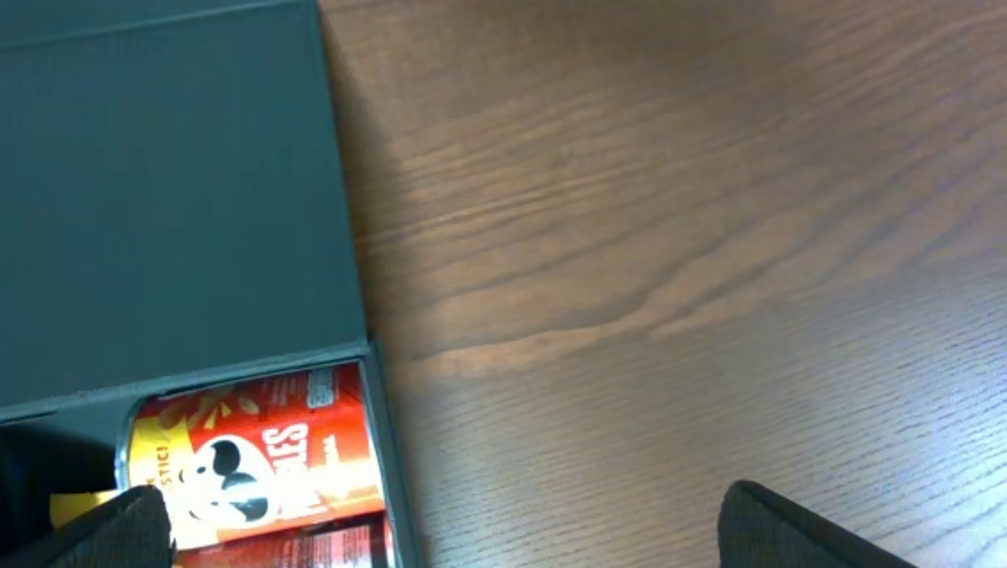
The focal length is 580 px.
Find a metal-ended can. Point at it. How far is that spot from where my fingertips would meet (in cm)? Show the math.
Where the fingertips would meet: at (433, 527), depth ≈ 9.5 cm
Metal-ended can: at (252, 449), depth ≈ 22.4 cm
Forward = object depth − fingertip depth = 22.4 − 9.5 = 12.9 cm
Right of the fingertips ≈ -7.1 cm
Down from the fingertips ≈ 1.7 cm
Distance = √(forward² + right² + down²) = √(12.9² + (-7.1)² + 1.7²) = 14.8 cm
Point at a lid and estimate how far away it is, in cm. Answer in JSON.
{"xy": [114, 238], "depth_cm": 23.0}
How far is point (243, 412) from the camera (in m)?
0.232
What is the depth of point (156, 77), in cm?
26.0
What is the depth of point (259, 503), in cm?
22.7
